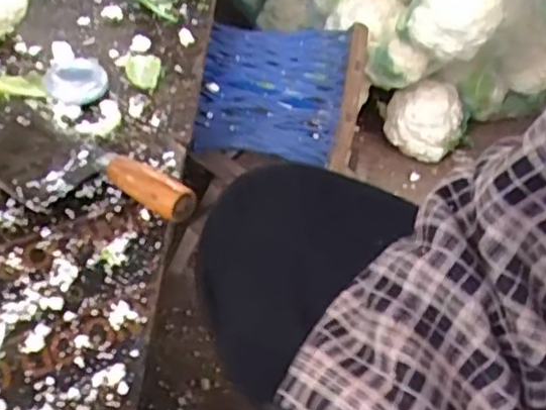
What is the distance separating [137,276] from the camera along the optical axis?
54.7cm

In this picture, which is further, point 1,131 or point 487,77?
point 487,77

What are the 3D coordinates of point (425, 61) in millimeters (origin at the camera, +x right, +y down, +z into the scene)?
(259, -245, 1091)

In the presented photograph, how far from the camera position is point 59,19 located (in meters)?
0.925

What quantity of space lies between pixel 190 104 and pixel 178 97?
0.021 m

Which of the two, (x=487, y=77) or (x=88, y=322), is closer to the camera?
(x=88, y=322)

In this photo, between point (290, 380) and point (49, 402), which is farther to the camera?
point (49, 402)

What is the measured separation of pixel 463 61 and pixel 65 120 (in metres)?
0.674

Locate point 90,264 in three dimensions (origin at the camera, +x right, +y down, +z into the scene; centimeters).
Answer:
(-15.3, 5.0, 56.0)

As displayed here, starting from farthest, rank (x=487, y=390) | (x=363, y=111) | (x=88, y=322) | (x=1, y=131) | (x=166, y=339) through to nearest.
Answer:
1. (x=363, y=111)
2. (x=166, y=339)
3. (x=1, y=131)
4. (x=88, y=322)
5. (x=487, y=390)

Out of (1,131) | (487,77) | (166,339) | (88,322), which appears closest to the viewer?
(88,322)

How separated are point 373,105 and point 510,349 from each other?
43.14 inches

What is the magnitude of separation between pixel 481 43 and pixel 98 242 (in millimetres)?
721

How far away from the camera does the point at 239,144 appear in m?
0.849

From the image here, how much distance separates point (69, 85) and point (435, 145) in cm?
70.7

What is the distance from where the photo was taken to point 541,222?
0.281 meters

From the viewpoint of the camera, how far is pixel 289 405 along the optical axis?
0.318 m

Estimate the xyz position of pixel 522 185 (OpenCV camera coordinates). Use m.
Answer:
(0.107, -0.008, 0.272)

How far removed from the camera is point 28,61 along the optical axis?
83.2 centimetres

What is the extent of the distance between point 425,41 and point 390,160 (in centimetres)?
27.6

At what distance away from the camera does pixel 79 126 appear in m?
0.719

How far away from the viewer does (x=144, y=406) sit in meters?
0.887

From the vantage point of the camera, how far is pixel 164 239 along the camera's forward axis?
568 mm
